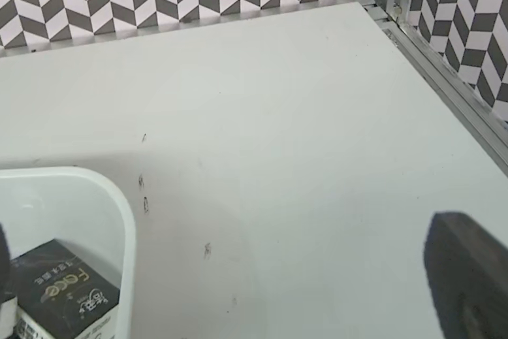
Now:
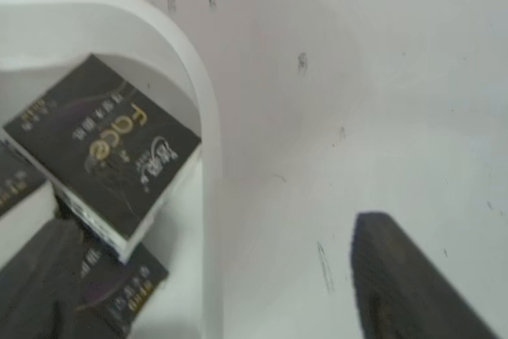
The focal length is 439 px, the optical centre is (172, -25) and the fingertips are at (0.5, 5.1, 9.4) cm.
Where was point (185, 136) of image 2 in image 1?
[113, 291]
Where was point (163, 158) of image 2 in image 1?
[97, 300]
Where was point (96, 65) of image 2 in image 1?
[57, 245]
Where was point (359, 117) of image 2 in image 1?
[246, 289]
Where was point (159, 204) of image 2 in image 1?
[91, 331]
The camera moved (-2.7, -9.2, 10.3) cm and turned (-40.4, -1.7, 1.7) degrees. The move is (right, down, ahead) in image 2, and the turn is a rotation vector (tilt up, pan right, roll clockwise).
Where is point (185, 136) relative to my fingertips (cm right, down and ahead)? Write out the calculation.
Match in image 1: (113, 291)
Lens distortion: small
With the camera's turn undone = (113, 291) rotated by (40.4, 1.7, -1.7) degrees = (140, -60)
Parallax in y = -60 - 136 = -196 px
Pixels from centre = -60 - (-25) = -35 px
Depth = (focal length * move down - pixels from centre * move ahead) / parallax = (439 * (-9.2) - (-35) * 10.3) / (-196) = (-4038.8 - (-360.5)) / (-196) = -3678.3 / (-196) = 18.8 cm
Right of the camera ~ 0.5 cm
Down from the camera ~ 6.4 cm
From the fingertips = (right, down, depth) - fingertips = (0.5, 6.4, 18.8) - (0.5, 5.1, 9.4) = (0.0, 1.3, 9.4) cm
Would the fingertips close on that exact spot? no
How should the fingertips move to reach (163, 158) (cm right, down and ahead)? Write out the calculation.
Match in image 1: (97, 300)
Lens distortion: small
With the camera's turn undone = (97, 300) rotated by (40.4, 1.7, -1.7) degrees = (128, -54)
Parallax in y = -54 - 158 = -212 px
Pixels from centre = -54 - (-25) = -29 px
Depth = (focal length * move down - pixels from centre * move ahead) / parallax = (439 * (-9.2) - (-29) * 10.3) / (-212) = (-4038.8 - (-298.7)) / (-212) = -3740.1 / (-212) = 17.6 cm
Right of the camera ~ -0.4 cm
Down from the camera ~ 6.8 cm
From the fingertips = (right, down, depth) - fingertips = (-0.4, 6.8, 17.6) - (0.5, 5.1, 9.4) = (-0.9, 1.7, 8.2) cm
Would the fingertips close on that exact spot? no
